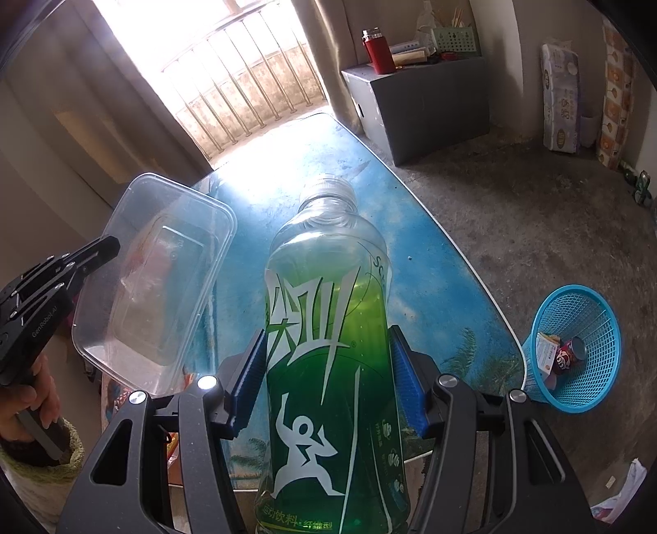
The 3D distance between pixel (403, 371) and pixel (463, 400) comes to 0.029 metres.
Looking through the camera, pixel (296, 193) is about 0.325 metres away.
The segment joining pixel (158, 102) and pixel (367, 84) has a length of 0.820 metres.
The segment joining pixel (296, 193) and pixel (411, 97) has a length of 0.772 metres.
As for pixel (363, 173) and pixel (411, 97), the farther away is pixel (411, 97).
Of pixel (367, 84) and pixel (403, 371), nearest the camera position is pixel (403, 371).
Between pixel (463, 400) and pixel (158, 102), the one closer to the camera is pixel (463, 400).
